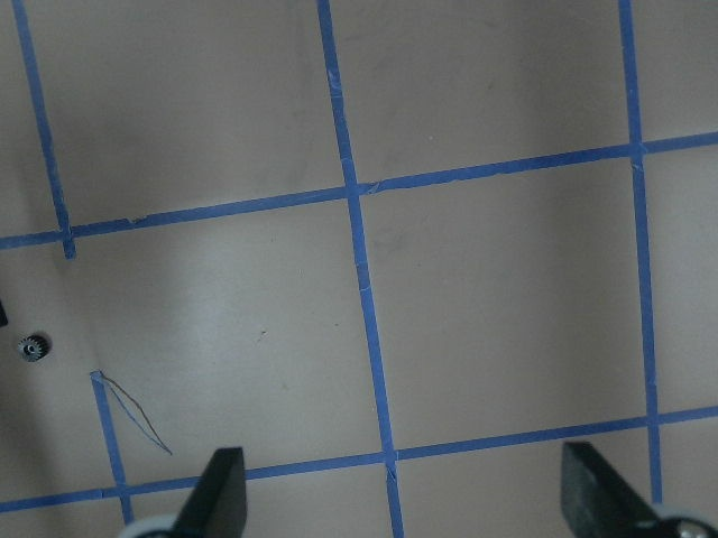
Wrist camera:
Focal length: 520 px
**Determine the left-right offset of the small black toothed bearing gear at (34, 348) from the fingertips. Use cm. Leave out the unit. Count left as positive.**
+29.6

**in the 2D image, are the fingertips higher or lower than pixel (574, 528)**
higher

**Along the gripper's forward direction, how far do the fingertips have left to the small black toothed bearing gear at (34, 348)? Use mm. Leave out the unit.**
285

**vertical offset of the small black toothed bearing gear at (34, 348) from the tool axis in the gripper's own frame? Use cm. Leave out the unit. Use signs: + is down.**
+4.3

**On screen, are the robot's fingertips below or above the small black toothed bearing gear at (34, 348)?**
below

